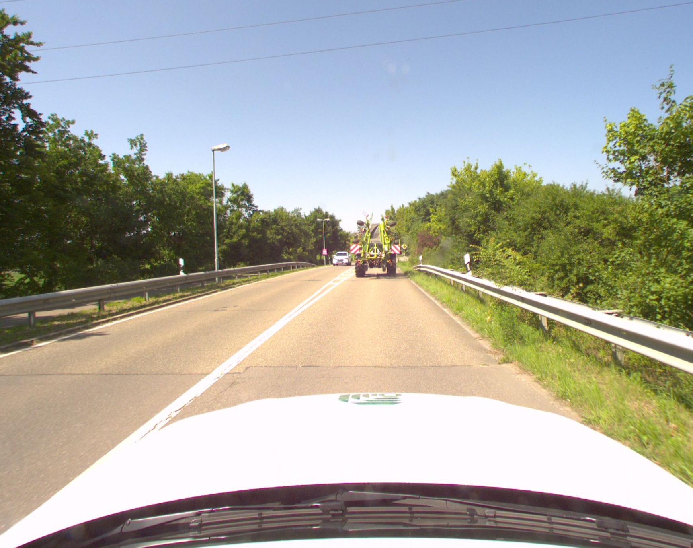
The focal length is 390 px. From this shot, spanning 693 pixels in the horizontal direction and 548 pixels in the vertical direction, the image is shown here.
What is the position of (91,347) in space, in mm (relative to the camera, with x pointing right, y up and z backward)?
(-3870, -1090, -6223)

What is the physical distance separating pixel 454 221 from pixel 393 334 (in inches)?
511

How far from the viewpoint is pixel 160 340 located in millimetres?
6616

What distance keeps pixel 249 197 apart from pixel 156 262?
17.4m

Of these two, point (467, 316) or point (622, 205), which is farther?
point (622, 205)

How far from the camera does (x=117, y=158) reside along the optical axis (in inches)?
758

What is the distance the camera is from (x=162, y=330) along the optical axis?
24.2ft

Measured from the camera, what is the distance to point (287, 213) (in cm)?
5969

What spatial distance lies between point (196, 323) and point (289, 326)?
78.3 inches

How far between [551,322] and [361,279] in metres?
14.5

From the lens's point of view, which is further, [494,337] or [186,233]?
[186,233]

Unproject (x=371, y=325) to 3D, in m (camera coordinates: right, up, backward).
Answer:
(0.49, -0.95, -7.45)

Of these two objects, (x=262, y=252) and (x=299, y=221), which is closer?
(x=262, y=252)

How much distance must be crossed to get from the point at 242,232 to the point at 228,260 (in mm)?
3105

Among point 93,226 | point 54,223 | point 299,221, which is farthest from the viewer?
point 299,221

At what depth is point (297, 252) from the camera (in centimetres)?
6825

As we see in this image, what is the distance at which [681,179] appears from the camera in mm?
5453

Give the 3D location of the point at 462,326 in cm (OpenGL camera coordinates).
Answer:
(213, -94, -710)

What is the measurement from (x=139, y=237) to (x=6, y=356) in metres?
16.5

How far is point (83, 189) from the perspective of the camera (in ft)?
57.8

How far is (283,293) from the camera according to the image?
13.9 meters

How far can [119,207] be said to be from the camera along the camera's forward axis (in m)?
17.9

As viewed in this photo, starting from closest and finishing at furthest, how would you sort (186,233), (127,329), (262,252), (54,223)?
1. (127,329)
2. (54,223)
3. (186,233)
4. (262,252)
